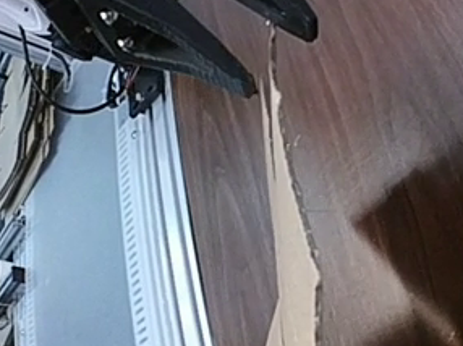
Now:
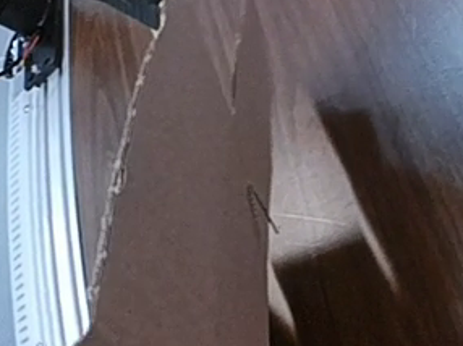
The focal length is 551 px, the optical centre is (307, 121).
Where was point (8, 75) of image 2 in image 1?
[112, 105]
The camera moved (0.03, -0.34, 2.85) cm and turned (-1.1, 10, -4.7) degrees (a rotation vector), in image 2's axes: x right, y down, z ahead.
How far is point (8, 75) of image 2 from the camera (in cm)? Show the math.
In image 1: (112, 105)
Lens distortion: too large to triangulate
Depth by eye ≈ 62.7 cm
